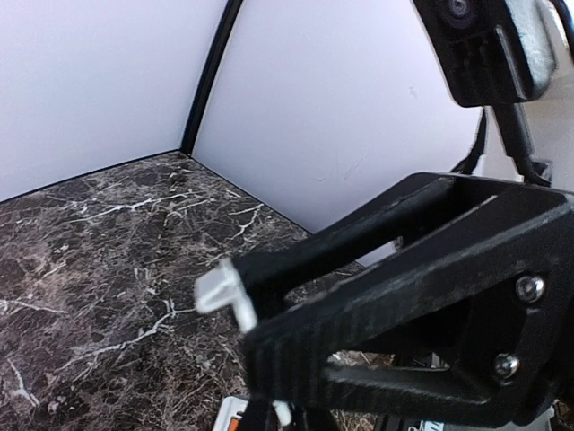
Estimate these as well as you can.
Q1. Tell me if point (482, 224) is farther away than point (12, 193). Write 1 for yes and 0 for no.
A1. 0

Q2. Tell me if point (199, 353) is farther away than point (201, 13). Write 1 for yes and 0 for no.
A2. 0

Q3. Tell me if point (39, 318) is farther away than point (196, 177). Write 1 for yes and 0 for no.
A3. 0

